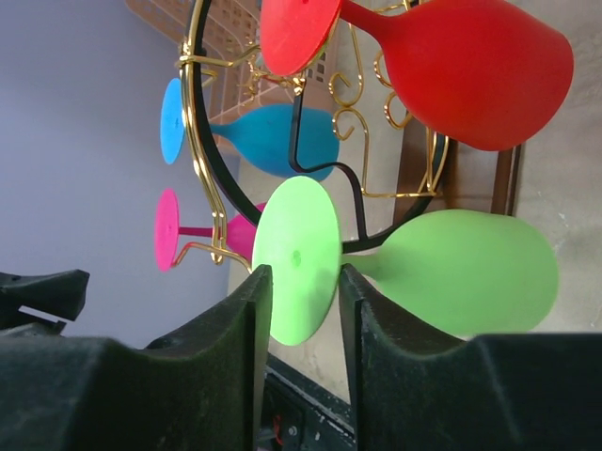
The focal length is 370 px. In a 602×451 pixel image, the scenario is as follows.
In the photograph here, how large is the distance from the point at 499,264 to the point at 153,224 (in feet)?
2.441

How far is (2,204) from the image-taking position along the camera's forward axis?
64.9cm

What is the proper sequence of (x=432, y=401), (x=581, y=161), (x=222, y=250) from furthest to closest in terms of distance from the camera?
(x=581, y=161)
(x=222, y=250)
(x=432, y=401)

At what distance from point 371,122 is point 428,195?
0.559 ft

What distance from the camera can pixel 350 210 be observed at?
1.739 feet

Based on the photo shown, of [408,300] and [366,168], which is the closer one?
[408,300]

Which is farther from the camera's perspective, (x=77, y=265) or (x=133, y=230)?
(x=133, y=230)

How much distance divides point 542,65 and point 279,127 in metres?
0.224

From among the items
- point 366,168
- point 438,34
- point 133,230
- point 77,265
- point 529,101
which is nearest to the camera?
point 438,34

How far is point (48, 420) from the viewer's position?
0.030 meters

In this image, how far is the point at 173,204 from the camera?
0.310 m

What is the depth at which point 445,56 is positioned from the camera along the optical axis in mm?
190

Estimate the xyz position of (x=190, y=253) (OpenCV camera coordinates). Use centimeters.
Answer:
(-26.8, 5.2, 84.8)

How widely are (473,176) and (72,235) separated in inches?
28.20

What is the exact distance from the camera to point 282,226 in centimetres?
17.2

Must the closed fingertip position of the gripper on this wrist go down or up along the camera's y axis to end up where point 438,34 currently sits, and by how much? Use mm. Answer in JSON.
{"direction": "up", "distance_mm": 116}

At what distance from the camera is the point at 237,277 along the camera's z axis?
82.1cm

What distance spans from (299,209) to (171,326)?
2.524 ft

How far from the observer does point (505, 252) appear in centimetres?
20.3

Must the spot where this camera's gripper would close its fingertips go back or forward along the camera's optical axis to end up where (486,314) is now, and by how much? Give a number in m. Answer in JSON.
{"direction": "forward", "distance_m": 0.050}

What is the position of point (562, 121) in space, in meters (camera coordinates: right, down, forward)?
(0.220, -0.094, 0.314)

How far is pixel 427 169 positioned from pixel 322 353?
0.317m

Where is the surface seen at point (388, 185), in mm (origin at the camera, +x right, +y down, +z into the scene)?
(103, -58, 474)

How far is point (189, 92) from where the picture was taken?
0.776 feet

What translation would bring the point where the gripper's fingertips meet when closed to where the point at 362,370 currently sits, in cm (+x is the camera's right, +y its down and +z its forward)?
(1.2, 1.3, -7.5)

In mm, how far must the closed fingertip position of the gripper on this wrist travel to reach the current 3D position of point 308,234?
15

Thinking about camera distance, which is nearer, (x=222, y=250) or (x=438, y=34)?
(x=438, y=34)
